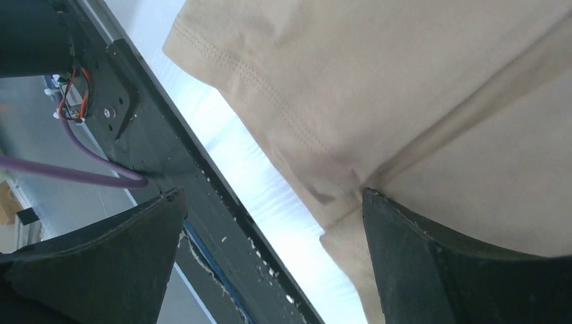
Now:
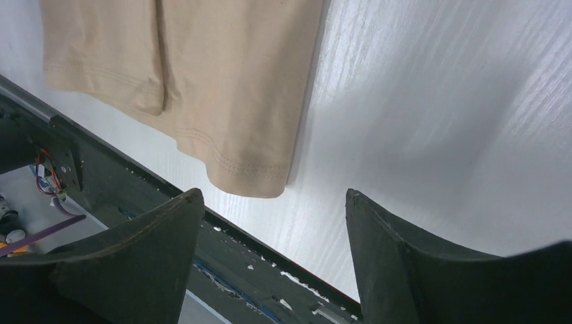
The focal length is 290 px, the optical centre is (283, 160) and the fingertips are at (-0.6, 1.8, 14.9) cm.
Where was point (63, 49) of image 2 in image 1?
[227, 29]
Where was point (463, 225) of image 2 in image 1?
out of view
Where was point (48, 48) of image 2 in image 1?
[195, 6]
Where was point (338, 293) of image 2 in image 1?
out of view
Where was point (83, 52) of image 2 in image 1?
[253, 49]
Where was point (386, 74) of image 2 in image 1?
out of view
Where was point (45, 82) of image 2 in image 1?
[170, 51]
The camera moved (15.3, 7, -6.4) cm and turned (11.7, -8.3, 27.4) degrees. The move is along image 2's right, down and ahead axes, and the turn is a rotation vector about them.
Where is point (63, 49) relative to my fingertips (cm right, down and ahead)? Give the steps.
Match in image 1: (227, 29)
Lens distortion: small
Without the rotation = (227, 29) rotated by (-11.7, 8.3, -27.4) degrees = (234, 123)
Shift in x = 234 - 63 = 171 px
Pixels from centre = 234 - 283 = -49 px
Depth = (focal length * move right - pixels from centre * move ahead) / shift = (290 * 15.3 - (-49) * (-6.4)) / 171 = (4437 - 313.6) / 171 = 4123.4 / 171 = 24.1 cm
Right of the camera: about -18.5 cm
Down from the camera: about -9.4 cm
From the fingertips = (right, down, depth) - fingertips = (-18.5, -9.4, 24.1) - (-0.6, 1.8, 14.9) = (-17.9, -11.2, 9.2) cm
If I closed now, would that point be between the fingertips? no
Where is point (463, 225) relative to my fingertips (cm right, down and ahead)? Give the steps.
Match in image 1: out of view, so can't triangulate
Depth: about 14.1 cm
Right of the camera: about 8.9 cm
Down from the camera: about 3.2 cm
From the fingertips = (right, down, depth) - fingertips = (8.9, 3.2, 14.1) - (-0.6, 1.8, 14.9) = (9.5, 1.4, -0.8) cm
If I closed now, would that point be between the fingertips? no
